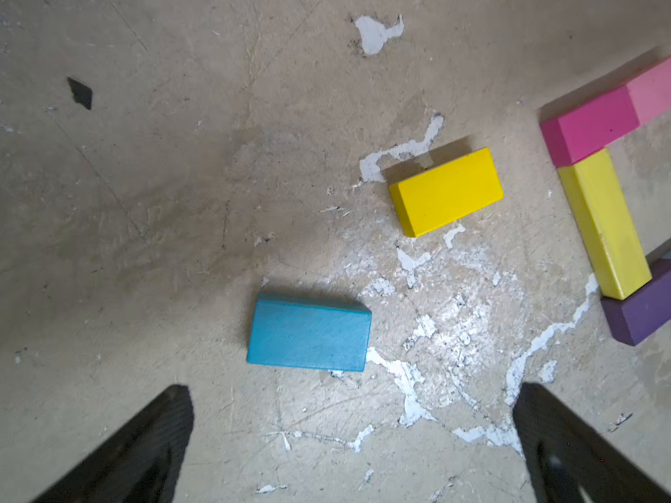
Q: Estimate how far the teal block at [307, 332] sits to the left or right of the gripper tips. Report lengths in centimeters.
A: 2.5 left
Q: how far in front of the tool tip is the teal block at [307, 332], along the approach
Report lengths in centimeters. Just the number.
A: 6.3
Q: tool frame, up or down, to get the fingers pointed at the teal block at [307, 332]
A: down
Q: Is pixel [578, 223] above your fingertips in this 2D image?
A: yes
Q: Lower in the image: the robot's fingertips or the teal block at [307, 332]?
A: the robot's fingertips
